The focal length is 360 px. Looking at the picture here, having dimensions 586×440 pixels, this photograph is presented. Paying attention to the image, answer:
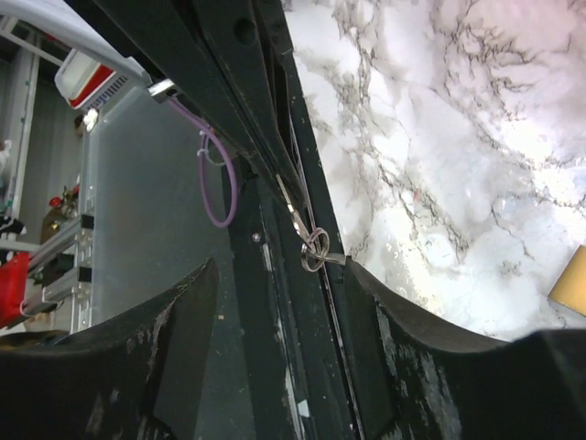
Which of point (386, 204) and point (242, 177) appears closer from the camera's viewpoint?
point (386, 204)

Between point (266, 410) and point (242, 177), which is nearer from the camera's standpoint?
point (266, 410)

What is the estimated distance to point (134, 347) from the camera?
7.0cm

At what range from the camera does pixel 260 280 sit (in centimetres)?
44.5

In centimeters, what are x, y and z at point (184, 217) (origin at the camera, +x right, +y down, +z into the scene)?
(-17.5, -0.7, 56.9)

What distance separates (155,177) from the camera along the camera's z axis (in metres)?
0.652

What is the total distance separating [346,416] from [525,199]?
0.837 feet

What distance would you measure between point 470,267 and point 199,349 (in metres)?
0.267

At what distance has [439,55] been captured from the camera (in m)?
0.373

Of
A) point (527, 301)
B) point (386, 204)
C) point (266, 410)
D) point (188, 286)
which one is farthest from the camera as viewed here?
point (266, 410)

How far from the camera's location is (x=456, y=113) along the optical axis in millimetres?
348

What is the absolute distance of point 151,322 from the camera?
8.4 centimetres

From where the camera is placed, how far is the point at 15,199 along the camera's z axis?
70.28 inches

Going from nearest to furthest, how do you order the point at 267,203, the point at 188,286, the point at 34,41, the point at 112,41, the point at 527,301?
1. the point at 188,286
2. the point at 112,41
3. the point at 527,301
4. the point at 267,203
5. the point at 34,41

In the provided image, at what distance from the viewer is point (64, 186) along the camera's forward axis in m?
2.342

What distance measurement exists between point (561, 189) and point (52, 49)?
292.3 cm

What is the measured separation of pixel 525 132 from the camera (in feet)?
1.010

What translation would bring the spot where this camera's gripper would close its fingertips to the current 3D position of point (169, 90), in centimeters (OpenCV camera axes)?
(-6.0, -8.9, 3.9)

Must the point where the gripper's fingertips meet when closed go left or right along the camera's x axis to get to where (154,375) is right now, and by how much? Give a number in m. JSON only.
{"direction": "left", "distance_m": 0.025}

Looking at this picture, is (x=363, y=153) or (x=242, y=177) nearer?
(x=363, y=153)

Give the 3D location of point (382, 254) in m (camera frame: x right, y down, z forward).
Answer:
(0.087, 0.032, 0.361)

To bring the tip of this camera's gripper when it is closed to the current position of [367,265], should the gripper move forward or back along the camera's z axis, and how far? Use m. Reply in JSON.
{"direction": "forward", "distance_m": 0.218}

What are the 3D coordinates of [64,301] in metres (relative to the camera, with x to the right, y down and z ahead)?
(-0.509, 0.175, 0.785)

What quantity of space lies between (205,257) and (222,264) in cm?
3.9

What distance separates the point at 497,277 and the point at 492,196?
0.230ft

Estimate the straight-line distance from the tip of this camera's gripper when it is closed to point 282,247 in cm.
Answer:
29.0
